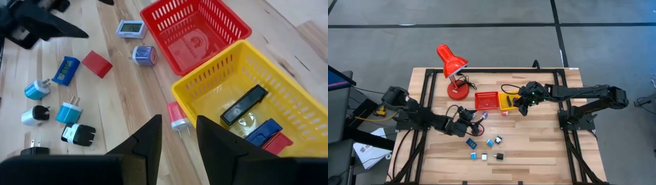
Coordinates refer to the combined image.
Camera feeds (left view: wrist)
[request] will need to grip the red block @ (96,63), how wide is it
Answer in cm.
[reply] About 3.6 cm.
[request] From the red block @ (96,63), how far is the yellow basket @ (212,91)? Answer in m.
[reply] About 0.231 m.
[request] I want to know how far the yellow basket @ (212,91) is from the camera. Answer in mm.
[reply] About 254 mm.
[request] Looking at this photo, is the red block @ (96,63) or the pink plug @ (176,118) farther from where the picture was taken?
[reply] The red block.
